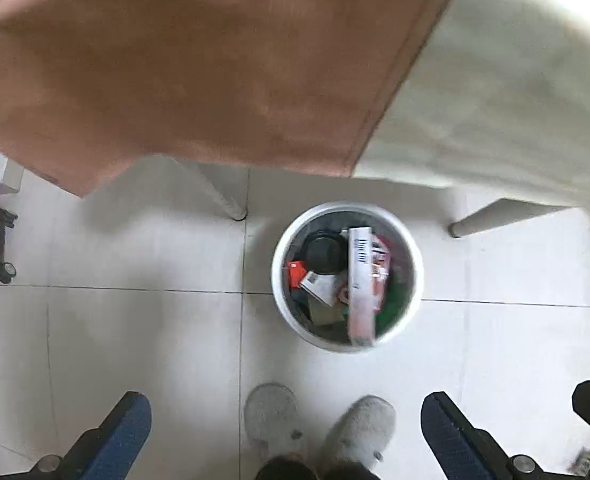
[request] Is the separation between pixel (200, 333) and the camera under 1.4 m? Yes or no?
[reply] Yes
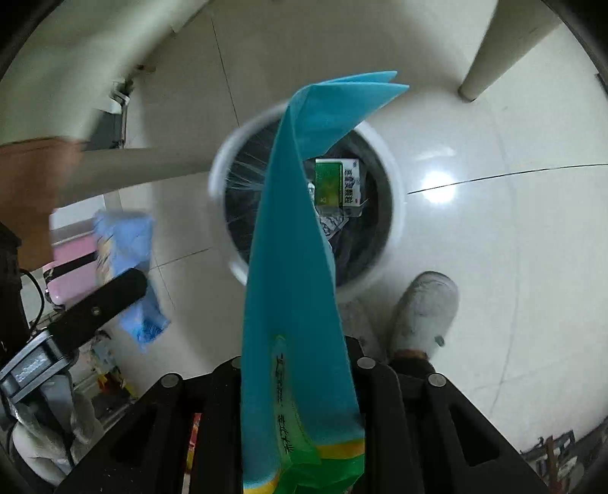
[request] Is the separation between pixel (233, 171) and the camera under 0.66 m? Yes or no?
[reply] Yes
